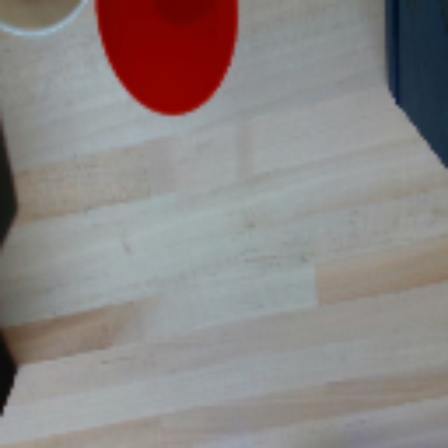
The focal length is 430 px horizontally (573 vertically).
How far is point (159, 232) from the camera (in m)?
0.356
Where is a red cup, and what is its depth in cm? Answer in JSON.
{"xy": [169, 50], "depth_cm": 26.5}
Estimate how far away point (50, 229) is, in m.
0.353
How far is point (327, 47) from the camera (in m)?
0.309
